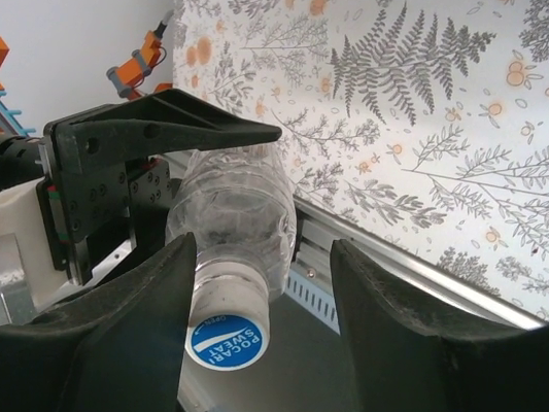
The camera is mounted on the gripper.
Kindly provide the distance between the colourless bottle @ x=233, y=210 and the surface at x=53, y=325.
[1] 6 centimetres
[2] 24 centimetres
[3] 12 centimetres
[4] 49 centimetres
3
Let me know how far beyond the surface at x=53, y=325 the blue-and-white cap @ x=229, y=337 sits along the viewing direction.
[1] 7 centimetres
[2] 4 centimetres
1
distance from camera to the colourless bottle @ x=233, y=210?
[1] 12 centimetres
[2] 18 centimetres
2
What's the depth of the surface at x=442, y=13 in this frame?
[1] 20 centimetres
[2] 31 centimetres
2
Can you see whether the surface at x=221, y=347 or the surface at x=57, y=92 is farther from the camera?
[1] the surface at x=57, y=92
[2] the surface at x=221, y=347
1
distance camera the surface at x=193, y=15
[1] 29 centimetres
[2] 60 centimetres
2
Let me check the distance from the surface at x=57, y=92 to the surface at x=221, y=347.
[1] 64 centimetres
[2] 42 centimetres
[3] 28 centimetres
1
